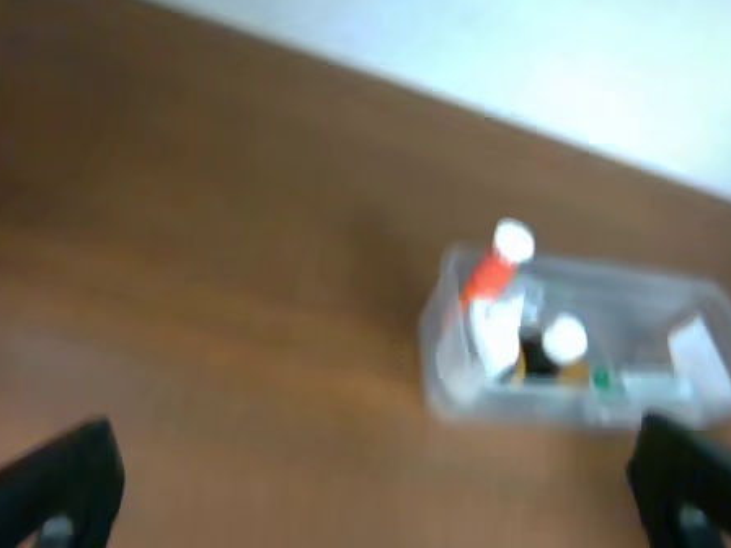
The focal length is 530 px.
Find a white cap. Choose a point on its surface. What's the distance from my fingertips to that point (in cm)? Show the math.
Where the fingertips would meet: pixel (377, 443), depth: about 9.5 cm
White cap: pixel (513, 238), depth: about 43.6 cm
Forward = object depth - fingertip depth = 43.6 - 9.5 = 34.1 cm
Right of the fingertips: about 10.8 cm
Down from the fingertips: about -4.8 cm
Total distance = sqrt(forward^2 + right^2 + down^2) = sqrt(34.1^2 + 10.8^2 + (-4.8)^2) = 36.1 cm
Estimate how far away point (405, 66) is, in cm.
76.0
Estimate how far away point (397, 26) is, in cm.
71.7
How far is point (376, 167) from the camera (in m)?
0.646
